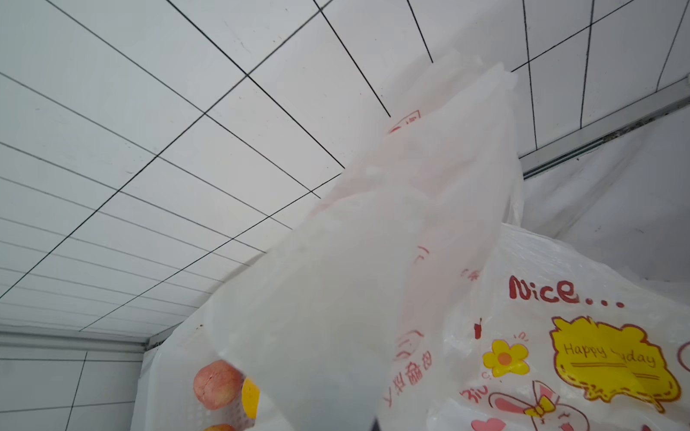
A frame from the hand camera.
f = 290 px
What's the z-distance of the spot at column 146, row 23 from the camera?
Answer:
About 20.2 cm.
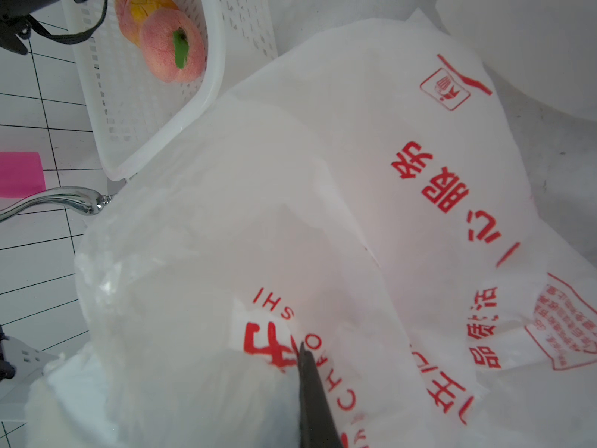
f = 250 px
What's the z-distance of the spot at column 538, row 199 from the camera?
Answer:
About 15.0 cm.
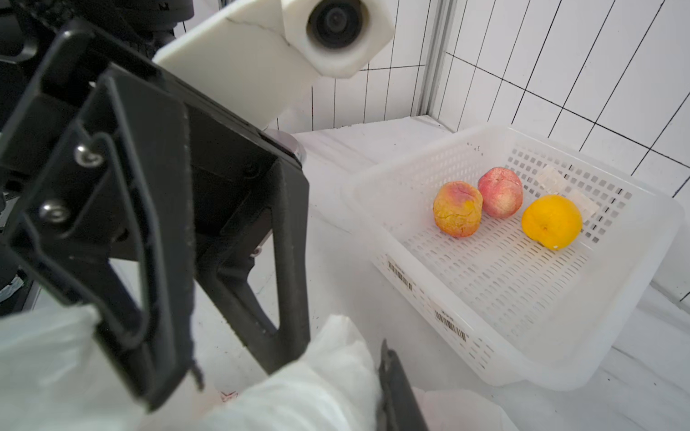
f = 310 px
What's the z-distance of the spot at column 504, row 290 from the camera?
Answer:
About 38.6 cm.
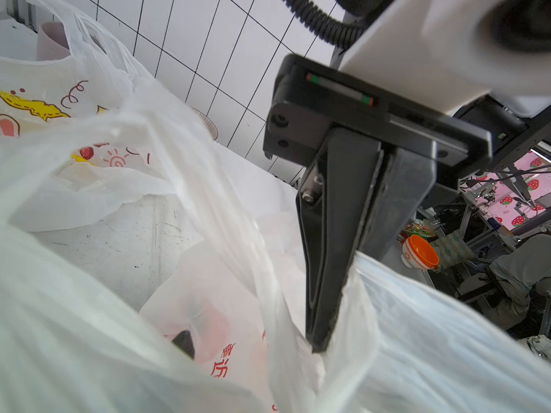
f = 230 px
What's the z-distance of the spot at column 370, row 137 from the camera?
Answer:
About 9.4 cm.
